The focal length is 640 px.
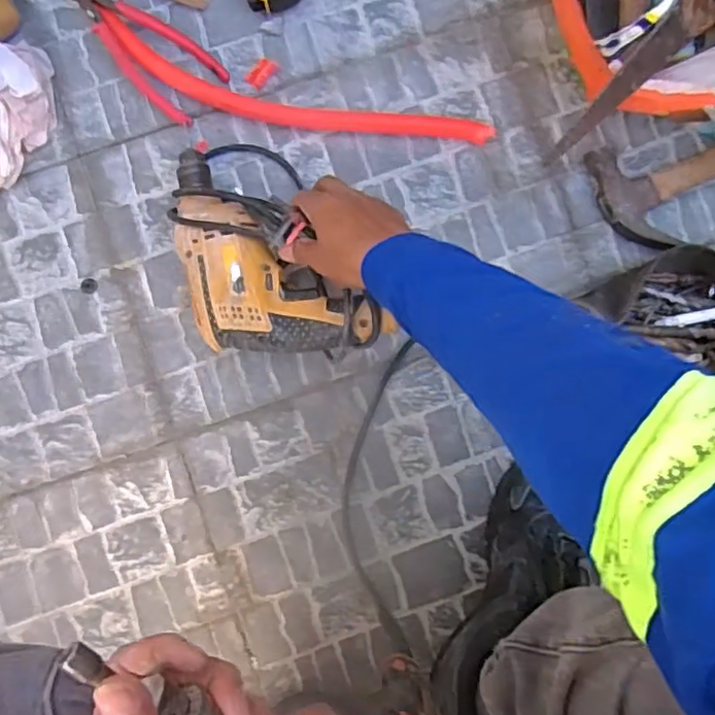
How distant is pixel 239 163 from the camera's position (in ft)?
2.09

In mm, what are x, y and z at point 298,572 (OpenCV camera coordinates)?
(-60, 213, 642)

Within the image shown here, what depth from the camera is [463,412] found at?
655 millimetres

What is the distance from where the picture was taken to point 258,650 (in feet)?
2.06

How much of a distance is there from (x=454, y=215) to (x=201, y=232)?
0.26 m

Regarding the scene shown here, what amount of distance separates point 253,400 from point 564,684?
1.164ft

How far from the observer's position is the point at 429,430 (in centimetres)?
65.1

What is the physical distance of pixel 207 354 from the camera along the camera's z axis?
0.63 metres

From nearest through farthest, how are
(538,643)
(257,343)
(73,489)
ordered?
(538,643) < (257,343) < (73,489)

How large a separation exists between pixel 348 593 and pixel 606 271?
418 millimetres

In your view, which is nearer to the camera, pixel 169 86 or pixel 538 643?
pixel 538 643

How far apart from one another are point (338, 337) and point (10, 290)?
1.138 feet

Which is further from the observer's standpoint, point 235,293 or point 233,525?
point 233,525

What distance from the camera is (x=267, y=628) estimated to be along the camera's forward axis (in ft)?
2.08

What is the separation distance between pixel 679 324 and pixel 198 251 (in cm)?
46.7

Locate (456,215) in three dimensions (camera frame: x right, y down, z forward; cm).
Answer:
(10.1, -14.6, 65.3)

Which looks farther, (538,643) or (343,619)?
(343,619)

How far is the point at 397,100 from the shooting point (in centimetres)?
65.7

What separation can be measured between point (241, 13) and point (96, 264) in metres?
0.30

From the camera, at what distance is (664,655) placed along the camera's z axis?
0.25 m

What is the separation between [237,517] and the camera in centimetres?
63.7

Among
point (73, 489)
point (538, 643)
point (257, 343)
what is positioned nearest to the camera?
point (538, 643)

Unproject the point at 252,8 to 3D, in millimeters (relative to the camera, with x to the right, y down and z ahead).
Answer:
(-105, -351, 621)
